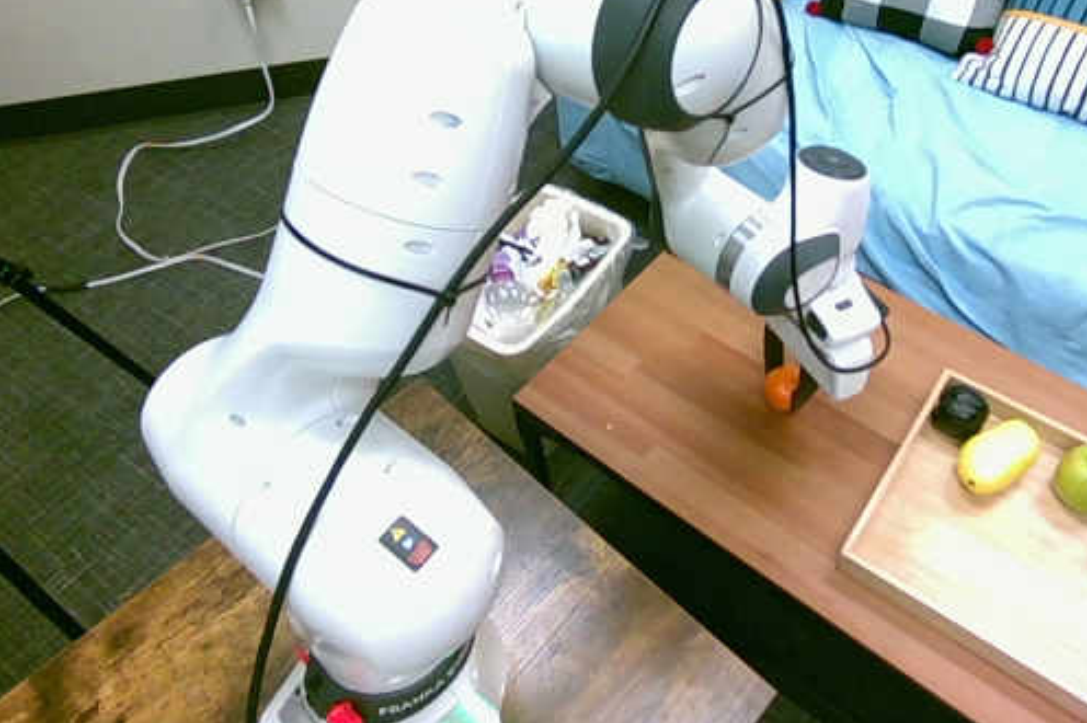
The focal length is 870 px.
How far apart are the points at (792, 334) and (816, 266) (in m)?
0.20
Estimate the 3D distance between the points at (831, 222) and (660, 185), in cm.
16.6
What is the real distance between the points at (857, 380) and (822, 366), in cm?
3.9
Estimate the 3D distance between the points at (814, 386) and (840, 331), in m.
0.14
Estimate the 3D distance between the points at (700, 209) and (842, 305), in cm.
18.8
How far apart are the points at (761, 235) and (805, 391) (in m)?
0.28
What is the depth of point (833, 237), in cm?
81.8
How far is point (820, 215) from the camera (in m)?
0.81
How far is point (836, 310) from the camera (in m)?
0.89
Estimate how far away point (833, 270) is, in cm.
82.8
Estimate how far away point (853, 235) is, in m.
0.86
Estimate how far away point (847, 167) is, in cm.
82.7
